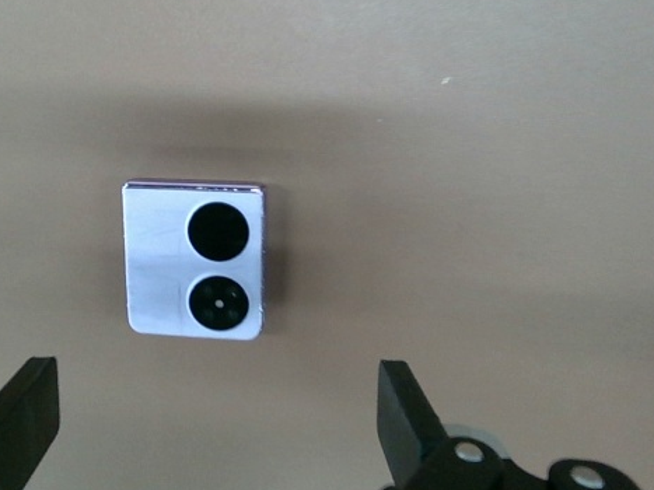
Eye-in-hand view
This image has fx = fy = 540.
1. How wide should I open the fingers to get around the phone? Use cm.
Maybe 7.3 centimeters.
2. Along the viewing direction, how far away is the phone? Use cm.
28.3 centimeters, roughly.
